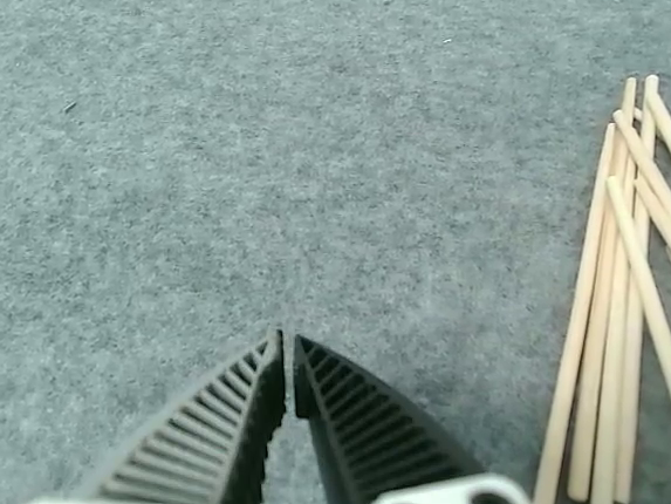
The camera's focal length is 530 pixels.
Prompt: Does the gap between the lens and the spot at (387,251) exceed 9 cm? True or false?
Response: true

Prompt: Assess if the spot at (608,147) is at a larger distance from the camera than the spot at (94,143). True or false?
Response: false

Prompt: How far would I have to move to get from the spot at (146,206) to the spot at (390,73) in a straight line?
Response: 12.0 cm

